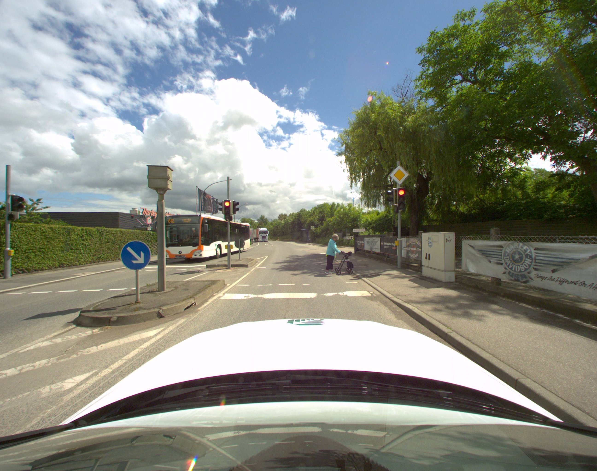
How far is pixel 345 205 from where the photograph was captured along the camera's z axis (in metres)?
34.6

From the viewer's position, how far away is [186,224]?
1362cm

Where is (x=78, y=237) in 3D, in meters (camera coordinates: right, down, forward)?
(-11.47, 0.17, 11.44)

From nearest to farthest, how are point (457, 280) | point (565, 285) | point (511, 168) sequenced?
1. point (565, 285)
2. point (457, 280)
3. point (511, 168)

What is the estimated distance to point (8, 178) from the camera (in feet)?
27.5

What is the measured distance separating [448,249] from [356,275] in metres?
3.06

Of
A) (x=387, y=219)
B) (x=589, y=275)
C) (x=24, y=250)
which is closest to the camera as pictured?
(x=589, y=275)

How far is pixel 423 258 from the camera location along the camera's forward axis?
23.5ft

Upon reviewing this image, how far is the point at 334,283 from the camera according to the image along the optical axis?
6957mm

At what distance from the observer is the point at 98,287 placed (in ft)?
23.4

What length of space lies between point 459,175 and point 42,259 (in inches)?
888

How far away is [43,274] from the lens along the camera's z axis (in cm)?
935

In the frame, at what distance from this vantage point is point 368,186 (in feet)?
54.9

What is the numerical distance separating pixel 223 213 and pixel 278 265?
3.65 metres

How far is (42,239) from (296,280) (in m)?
11.4

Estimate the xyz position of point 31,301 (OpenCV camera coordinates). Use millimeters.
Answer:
(-6775, 1670, 5590)

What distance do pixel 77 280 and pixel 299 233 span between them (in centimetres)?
5342

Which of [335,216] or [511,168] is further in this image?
[335,216]

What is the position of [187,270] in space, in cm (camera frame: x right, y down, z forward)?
(-531, 165, 1033)

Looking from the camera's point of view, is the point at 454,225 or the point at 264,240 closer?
the point at 454,225

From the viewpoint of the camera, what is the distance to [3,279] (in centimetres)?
838

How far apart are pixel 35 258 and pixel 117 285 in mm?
5801

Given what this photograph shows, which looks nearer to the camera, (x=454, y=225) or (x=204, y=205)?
(x=454, y=225)
